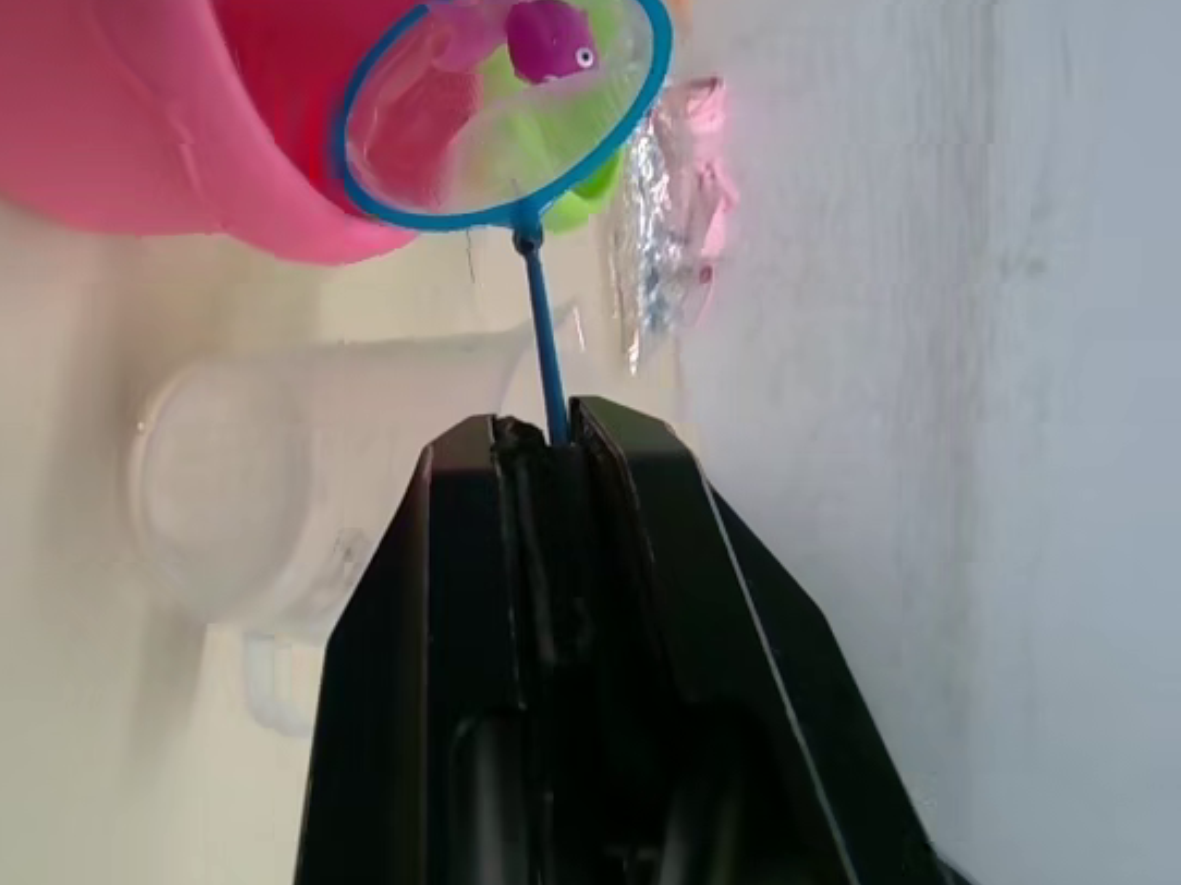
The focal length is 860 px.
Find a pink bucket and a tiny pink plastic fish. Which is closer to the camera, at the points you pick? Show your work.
Pink bucket: at (131, 40), depth ≈ 12.9 cm
Tiny pink plastic fish: at (543, 29), depth ≈ 16.2 cm
Compare the depths: 12.9 < 16.2
Closer to the camera: pink bucket
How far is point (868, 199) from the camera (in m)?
0.63
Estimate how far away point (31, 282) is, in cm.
18.9
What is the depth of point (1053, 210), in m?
0.58
